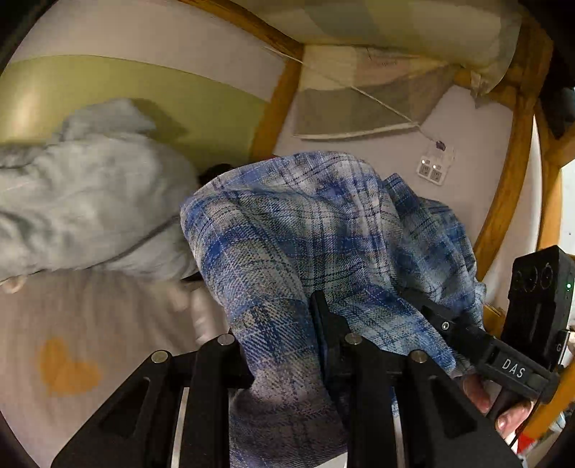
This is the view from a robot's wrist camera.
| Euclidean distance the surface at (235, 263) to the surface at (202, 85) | 87 cm |
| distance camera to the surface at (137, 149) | 35 cm |
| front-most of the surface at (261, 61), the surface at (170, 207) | the surface at (170, 207) |
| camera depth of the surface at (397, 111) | 54 cm |
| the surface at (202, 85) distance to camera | 65 cm |
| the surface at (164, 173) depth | 41 cm |
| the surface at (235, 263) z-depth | 9 cm |
